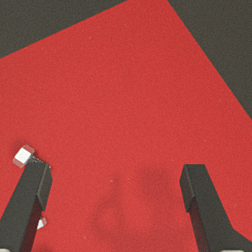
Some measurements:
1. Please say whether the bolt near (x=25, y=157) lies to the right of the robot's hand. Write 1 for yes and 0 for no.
0
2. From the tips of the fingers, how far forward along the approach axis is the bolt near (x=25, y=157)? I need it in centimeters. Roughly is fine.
15
